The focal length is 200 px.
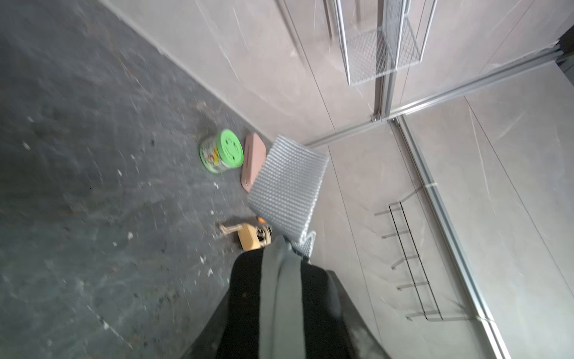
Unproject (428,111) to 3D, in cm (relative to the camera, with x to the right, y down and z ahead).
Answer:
(53.7, -21.2, 75.5)

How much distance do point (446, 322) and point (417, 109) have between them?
2.184 ft

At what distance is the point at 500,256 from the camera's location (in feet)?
1.943

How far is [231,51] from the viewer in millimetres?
410

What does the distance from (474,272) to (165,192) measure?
0.848 meters

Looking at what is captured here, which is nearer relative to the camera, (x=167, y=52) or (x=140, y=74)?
(x=140, y=74)

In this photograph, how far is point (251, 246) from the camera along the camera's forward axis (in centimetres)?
37.4

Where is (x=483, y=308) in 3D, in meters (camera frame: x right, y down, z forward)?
(0.560, 0.364, 0.568)

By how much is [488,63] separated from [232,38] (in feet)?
2.624

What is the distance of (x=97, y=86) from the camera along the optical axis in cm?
23.9

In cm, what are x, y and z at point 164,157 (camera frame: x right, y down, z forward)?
(-18.1, -2.0, 29.8)

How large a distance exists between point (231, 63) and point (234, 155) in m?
0.198

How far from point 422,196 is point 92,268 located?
83.7 cm

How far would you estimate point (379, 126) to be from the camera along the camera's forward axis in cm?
81.4

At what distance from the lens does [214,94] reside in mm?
479

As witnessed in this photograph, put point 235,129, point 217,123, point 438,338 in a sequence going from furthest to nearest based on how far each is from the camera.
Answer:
point 438,338, point 235,129, point 217,123

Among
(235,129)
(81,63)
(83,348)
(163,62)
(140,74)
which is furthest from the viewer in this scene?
(235,129)

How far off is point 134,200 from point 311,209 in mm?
255

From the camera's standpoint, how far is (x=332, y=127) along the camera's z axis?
31.89 inches

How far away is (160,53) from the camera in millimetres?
348

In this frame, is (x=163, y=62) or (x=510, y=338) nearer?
(x=163, y=62)

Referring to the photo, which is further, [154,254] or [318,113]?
[318,113]

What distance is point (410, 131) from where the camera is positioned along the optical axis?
75.0 cm
